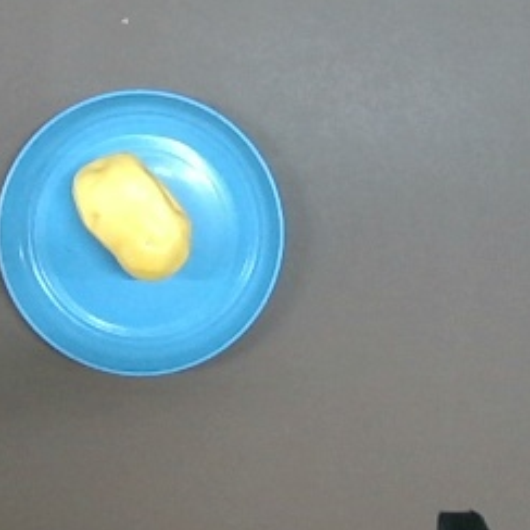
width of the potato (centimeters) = 5.5
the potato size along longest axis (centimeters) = 9.3
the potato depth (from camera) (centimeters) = 54.3
